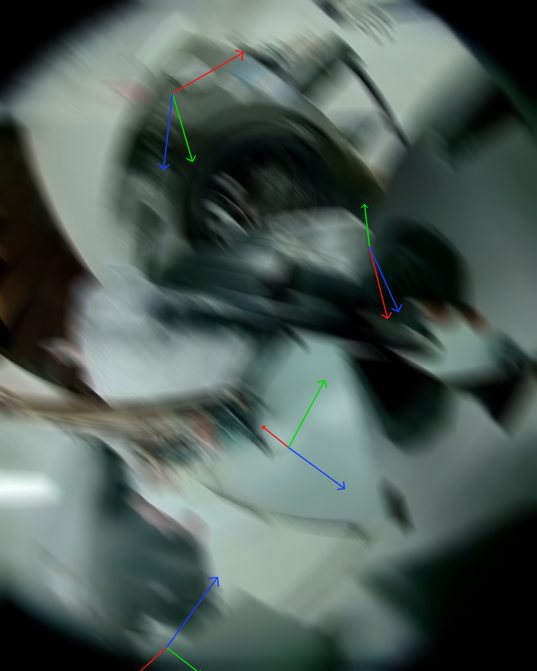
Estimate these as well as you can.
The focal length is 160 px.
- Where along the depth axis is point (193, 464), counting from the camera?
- That's 3.03 meters.
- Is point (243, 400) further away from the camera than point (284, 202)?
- Yes
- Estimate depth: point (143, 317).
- Looks like 0.57 meters.
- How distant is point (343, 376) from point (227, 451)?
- Roughly 1.82 meters in a straight line.
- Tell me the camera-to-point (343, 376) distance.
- Close to 0.70 meters.
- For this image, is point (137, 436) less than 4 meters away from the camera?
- Yes
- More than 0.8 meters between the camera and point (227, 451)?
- Yes
